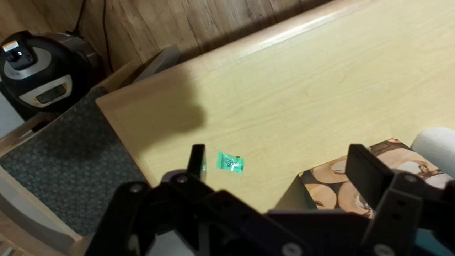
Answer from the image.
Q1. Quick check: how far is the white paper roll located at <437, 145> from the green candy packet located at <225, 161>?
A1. 0.405 meters.

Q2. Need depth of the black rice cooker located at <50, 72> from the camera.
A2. 0.882 meters.

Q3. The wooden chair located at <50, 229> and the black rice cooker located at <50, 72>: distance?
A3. 0.560 meters.

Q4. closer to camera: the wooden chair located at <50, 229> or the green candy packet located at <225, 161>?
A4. The green candy packet.

